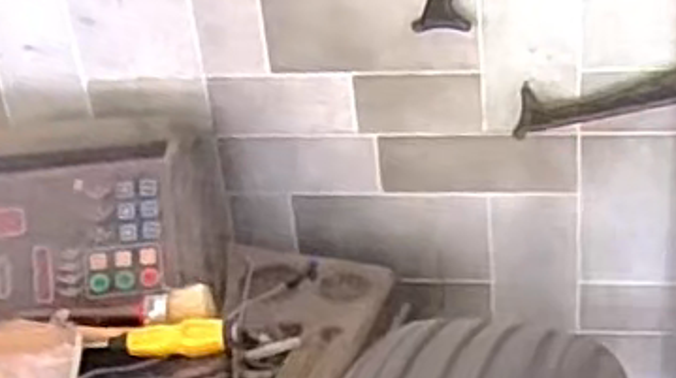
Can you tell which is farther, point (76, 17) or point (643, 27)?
point (76, 17)

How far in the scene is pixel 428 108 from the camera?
1.251m

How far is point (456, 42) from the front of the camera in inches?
47.36

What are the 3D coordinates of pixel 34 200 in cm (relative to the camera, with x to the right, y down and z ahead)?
(-32.9, 1.2, 118.9)

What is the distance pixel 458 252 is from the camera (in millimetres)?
1341

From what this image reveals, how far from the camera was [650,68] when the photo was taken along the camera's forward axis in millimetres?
1172

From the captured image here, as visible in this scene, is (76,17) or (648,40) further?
(76,17)

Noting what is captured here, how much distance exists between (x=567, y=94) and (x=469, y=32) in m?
0.132

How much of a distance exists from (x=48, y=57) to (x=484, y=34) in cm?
53.6

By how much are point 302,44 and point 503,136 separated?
259mm

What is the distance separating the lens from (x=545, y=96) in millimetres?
1201

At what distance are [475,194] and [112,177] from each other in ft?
1.409

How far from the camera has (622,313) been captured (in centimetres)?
136.3

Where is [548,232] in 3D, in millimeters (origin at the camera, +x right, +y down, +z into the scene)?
(262, 54, 1315)

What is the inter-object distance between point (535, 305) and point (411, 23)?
41.6 cm

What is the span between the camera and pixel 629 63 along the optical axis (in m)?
1.175

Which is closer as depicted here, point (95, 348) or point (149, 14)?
point (95, 348)

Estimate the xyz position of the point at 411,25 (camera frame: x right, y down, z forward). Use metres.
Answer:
(0.082, -0.183, 1.189)

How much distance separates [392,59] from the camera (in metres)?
1.228

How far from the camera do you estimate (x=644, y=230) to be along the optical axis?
1292mm

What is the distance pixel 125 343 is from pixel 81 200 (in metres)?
0.182
